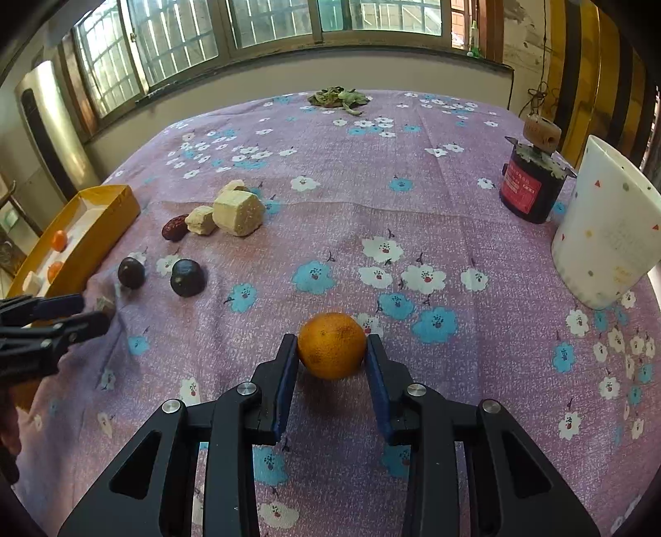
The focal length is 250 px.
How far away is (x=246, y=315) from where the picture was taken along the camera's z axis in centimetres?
14.5

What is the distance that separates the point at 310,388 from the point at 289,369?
33 mm

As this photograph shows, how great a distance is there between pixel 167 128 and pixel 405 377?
0.771 metres

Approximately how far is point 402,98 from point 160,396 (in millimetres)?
551

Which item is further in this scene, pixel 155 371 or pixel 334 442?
pixel 155 371

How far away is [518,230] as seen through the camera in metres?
0.165

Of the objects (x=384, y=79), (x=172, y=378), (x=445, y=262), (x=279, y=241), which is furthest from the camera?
(x=384, y=79)

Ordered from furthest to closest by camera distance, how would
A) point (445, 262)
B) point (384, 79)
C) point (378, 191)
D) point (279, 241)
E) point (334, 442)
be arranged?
point (384, 79) > point (378, 191) > point (279, 241) > point (445, 262) > point (334, 442)

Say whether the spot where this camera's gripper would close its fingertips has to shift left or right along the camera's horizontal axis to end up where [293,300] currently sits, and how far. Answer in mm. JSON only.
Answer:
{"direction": "left", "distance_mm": 22}

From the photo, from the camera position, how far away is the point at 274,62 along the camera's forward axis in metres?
0.835

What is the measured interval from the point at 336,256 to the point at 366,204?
60 mm

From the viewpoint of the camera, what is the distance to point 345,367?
0.105 metres

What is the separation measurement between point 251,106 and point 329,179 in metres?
0.387

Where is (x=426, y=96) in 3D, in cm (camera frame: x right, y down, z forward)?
(19.9, -36.2, 39.2)

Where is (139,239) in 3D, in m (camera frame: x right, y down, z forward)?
(-0.194, -0.037, 0.206)

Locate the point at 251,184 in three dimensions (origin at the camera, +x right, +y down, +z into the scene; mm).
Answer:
(-75, -89, 230)

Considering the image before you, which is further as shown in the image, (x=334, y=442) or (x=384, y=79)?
(x=384, y=79)

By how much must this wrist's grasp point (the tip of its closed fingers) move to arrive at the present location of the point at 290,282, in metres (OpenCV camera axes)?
(-0.025, -0.032, 0.027)

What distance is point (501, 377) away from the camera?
4.12 inches

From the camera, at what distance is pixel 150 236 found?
0.207m

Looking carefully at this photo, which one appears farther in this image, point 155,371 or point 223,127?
point 223,127

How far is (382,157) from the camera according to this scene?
0.244 metres

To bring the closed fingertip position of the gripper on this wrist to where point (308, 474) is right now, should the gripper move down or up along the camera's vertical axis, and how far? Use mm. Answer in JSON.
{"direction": "down", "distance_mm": 55}

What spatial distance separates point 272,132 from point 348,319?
0.325 meters

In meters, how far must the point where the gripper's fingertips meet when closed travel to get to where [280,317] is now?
0.034

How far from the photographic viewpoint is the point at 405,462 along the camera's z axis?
0.294 feet

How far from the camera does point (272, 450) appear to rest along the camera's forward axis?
9.9cm
